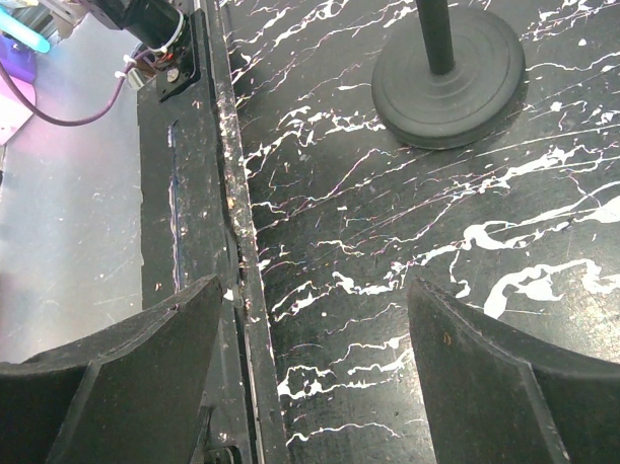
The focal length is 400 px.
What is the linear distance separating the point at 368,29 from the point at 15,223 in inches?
24.71

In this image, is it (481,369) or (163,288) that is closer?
(481,369)

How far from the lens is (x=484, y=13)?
1.001 ft

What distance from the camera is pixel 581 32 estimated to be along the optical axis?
0.266 m

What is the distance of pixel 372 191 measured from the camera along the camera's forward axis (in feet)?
1.038

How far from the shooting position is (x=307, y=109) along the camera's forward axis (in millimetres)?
378

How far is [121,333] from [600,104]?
296 mm

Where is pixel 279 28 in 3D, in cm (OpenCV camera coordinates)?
(-3.3, -22.4, 43.6)

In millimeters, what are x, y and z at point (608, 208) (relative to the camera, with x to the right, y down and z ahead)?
(177, -14, 230)

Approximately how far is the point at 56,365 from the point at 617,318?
0.259 meters

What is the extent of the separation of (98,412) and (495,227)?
25.3 centimetres

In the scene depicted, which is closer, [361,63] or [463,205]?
[463,205]

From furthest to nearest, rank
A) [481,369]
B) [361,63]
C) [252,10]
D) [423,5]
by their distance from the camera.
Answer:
[252,10] → [361,63] → [423,5] → [481,369]

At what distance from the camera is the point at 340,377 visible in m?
0.287

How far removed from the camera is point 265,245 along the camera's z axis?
36.0 centimetres

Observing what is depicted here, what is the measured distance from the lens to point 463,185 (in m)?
0.280

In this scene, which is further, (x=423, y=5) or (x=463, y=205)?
(x=463, y=205)

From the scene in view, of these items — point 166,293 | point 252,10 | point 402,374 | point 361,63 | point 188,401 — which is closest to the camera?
point 188,401

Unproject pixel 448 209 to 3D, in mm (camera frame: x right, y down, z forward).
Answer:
(98, -16, 281)

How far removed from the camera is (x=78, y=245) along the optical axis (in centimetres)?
52.5

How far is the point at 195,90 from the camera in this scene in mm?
490

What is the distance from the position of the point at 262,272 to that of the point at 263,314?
3.7cm

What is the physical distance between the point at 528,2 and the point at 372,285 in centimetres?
24.2
